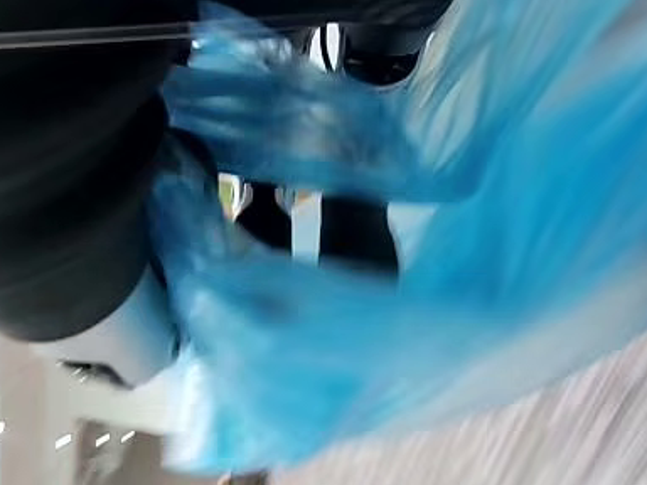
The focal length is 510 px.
> From the camera, how far is pixel (307,66)?
9.3 centimetres
> Distance between pixel (470,352) and pixel (351,2) please
7.4 centimetres
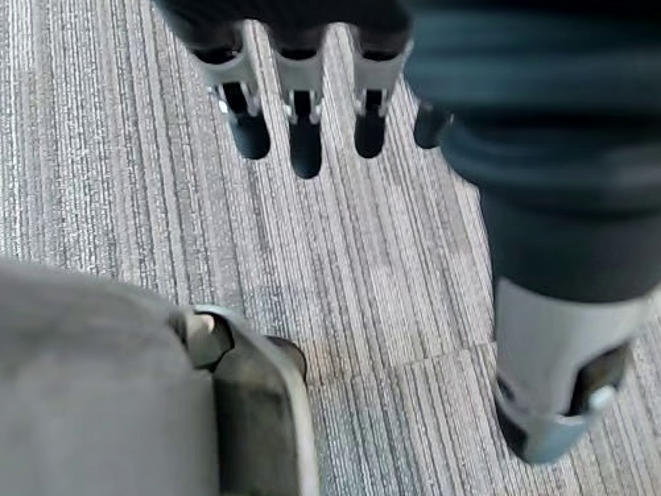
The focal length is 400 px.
> From the camera, how far is pixel (425,454)?
40.1 centimetres
> Distance between pixel (434,367) and pixel (220,136) please
33.8 centimetres
